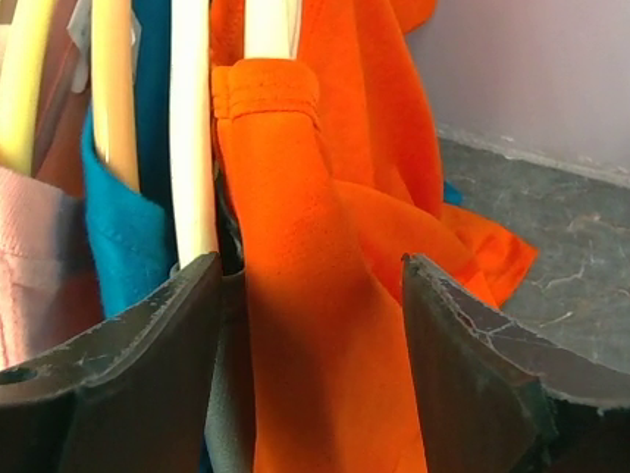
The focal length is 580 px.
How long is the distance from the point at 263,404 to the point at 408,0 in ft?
1.155

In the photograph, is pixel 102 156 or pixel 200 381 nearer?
pixel 200 381

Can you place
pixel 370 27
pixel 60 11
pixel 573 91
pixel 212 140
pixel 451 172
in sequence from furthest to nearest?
pixel 451 172 → pixel 573 91 → pixel 370 27 → pixel 60 11 → pixel 212 140

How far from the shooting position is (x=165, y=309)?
10.5cm

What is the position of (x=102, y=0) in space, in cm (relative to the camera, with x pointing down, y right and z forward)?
(-7.0, -6.3, 16.6)

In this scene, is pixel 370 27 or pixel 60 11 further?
pixel 370 27

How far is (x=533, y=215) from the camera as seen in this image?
591 mm

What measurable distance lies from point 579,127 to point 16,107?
0.513 m

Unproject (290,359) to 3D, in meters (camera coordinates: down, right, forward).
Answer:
(0.030, -0.006, 0.144)

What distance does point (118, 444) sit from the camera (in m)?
0.069

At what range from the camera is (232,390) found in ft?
0.510

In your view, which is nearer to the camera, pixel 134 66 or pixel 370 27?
pixel 134 66

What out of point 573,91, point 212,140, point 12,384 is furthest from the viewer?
point 573,91

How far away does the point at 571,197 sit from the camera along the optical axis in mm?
589

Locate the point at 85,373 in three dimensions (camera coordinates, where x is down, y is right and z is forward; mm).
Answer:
(18, -31, 78)

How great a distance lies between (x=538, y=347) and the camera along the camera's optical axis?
0.089 meters

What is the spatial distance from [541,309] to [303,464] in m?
0.462

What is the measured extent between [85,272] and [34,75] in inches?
2.33

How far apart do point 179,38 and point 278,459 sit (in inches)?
4.56

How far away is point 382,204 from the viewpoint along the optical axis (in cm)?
27.3

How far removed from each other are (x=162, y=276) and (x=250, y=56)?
65 millimetres

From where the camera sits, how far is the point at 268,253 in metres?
0.142

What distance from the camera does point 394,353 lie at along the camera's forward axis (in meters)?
0.171
